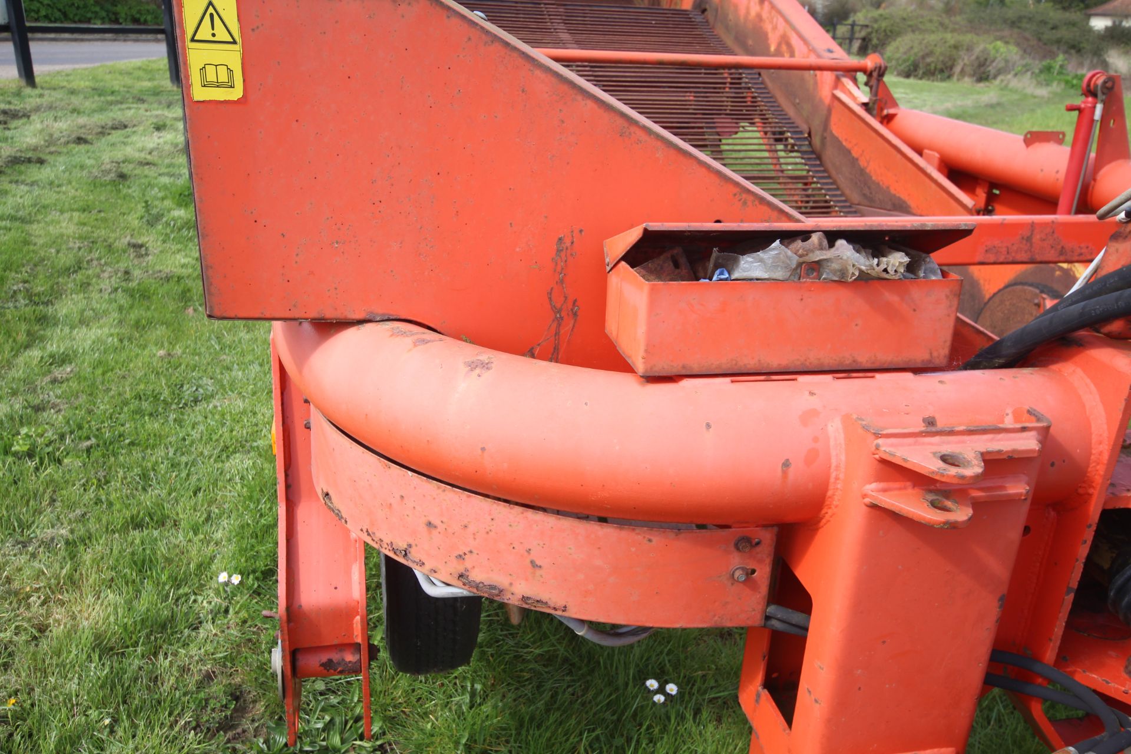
Hey, how wide's the metal support leg at pixel <313, 566>? (in meters)
0.14 m
Longest side of the open metal toolbox at pixel <775, 307> — how long? (in meters)
0.44 m
Okay, and how long is the metal support leg at pixel <313, 566>? (in meters)
0.65 m
